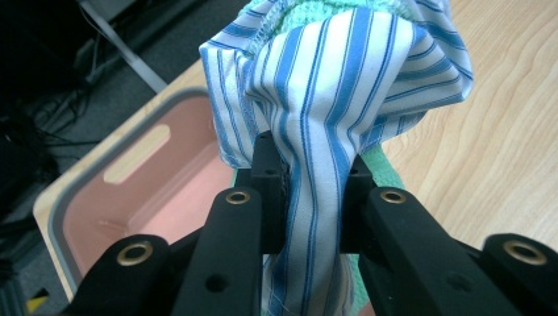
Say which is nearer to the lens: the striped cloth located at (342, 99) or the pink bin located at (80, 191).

Looks like the striped cloth.

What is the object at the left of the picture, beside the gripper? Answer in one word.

Bin

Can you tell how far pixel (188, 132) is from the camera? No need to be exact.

Roughly 320 mm from the viewpoint.

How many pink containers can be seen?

Just one

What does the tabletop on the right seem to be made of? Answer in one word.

Wood

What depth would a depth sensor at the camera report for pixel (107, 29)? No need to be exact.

Maybe 1382 mm.

